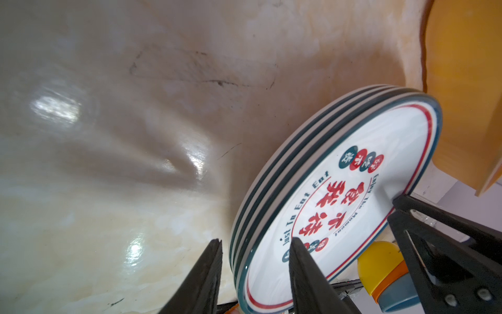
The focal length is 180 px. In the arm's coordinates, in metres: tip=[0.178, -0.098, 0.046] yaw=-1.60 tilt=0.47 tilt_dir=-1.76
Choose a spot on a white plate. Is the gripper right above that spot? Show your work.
White plate: pixel (394, 130)
Going straight down, the gripper lands at: (251, 251)
Offset right in the picture ~ 0.111 m
Offset up in the picture ~ 0.042 m
Picture right, in the arm's axes = (cos(yaw), sin(yaw)) = (cos(-1.60), sin(-1.60)) = (-0.029, -1.000)
Picture up, in the arm's axes = (-sin(yaw), cos(yaw)) = (1.000, -0.029)
Move = offset right * picture right + offset up * picture up = 0.111 * (-0.029, -1.000) + 0.042 * (1.000, -0.029) = (0.039, -0.112) m
New position = tip + move = (0.178, -0.098) + (0.039, -0.112) = (0.217, -0.210) m
Length of the move = sqrt(0.039**2 + (-0.112)**2) = 0.119 m
Lined up (within 0.02 m)? 0.119 >= 0.02, so no
